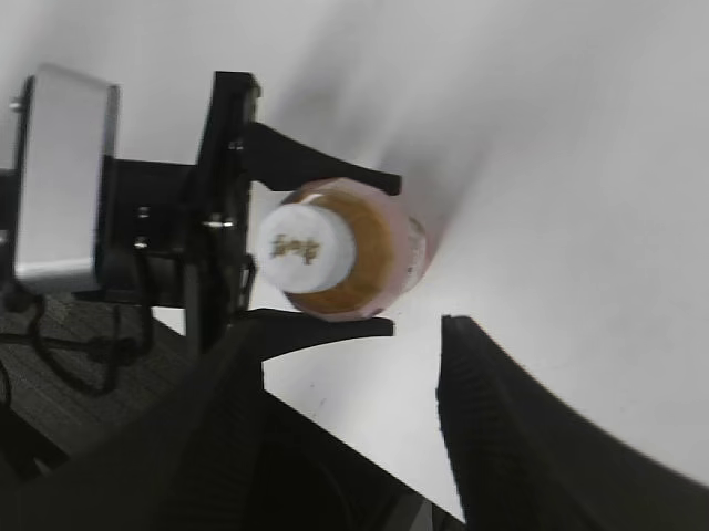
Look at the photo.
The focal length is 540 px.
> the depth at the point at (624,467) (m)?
The z-distance from the camera to the point at (624,467) is 0.068 meters.
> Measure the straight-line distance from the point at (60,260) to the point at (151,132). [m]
A straight line from the point at (60,260) to the point at (151,132) would be 0.270 meters long.
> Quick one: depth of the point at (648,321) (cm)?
The point at (648,321) appears at a camera distance of 34.8 centimeters.
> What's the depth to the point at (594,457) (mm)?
The range from the camera to the point at (594,457) is 70 millimeters.
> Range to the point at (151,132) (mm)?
The distance between the lens and the point at (151,132) is 410 millimeters.
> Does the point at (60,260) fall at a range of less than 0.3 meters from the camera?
yes
